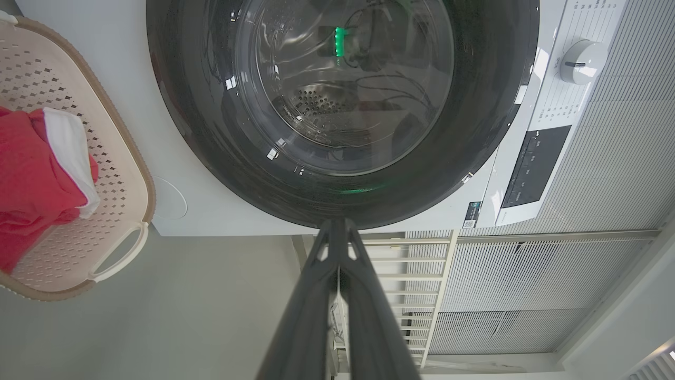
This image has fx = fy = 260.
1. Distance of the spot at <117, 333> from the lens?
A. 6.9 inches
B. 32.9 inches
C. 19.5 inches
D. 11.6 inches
C
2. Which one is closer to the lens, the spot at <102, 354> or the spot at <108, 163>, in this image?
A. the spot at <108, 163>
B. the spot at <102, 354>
A
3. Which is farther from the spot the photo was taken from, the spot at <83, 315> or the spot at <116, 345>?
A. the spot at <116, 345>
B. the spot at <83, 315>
A
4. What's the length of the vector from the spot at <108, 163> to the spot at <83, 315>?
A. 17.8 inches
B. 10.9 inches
B
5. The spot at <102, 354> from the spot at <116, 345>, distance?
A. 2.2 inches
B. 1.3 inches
B
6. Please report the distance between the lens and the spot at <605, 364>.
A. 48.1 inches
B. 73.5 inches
B
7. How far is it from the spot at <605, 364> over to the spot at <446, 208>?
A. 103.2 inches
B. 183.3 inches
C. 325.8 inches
A
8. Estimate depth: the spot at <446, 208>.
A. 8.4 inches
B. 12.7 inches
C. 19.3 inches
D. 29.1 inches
C
